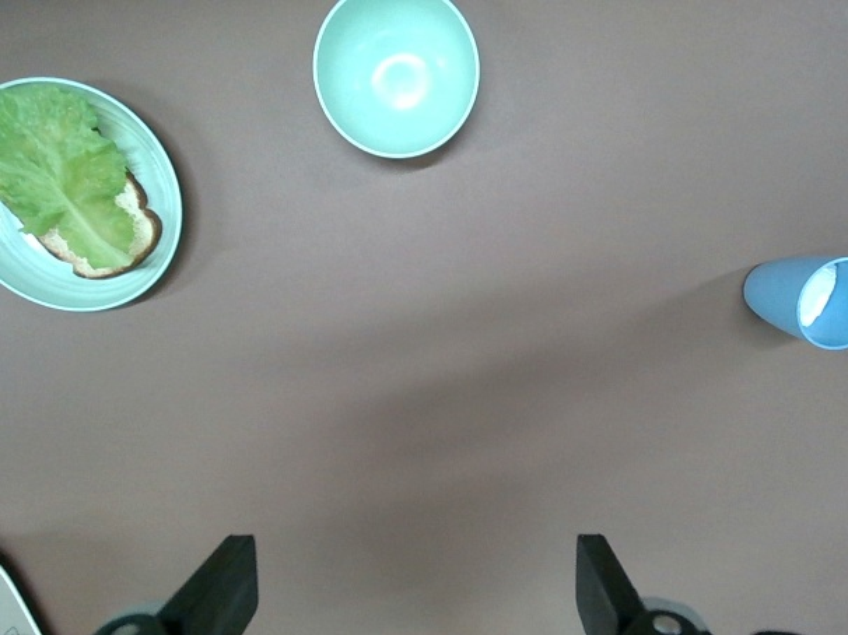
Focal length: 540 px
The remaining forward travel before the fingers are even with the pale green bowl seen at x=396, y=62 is 33.4 cm.
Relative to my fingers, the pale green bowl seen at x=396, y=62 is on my left.
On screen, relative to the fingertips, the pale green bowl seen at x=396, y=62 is higher.
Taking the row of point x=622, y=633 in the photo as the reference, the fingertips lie above it.
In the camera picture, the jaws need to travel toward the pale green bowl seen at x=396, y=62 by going up.
